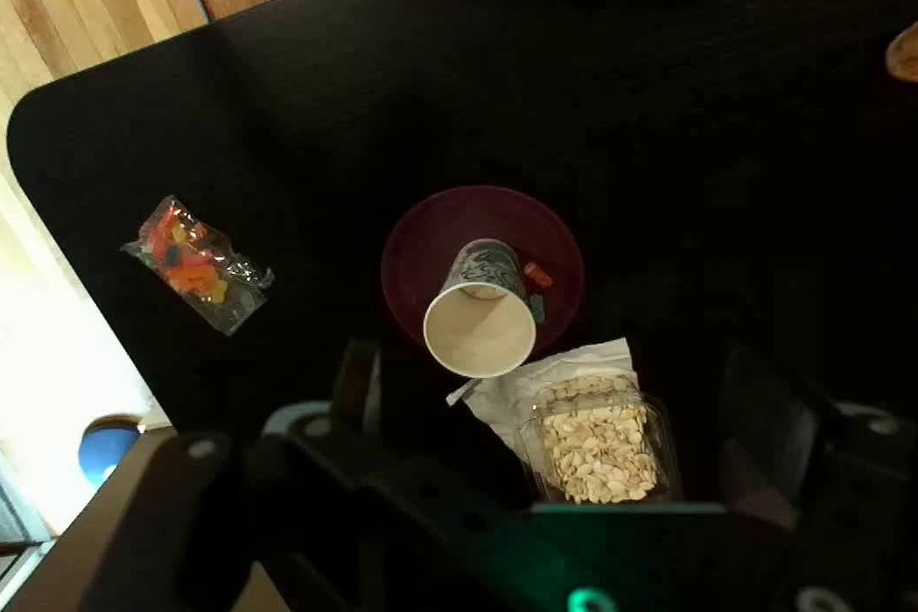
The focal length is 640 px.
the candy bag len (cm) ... 13
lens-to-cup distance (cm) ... 59
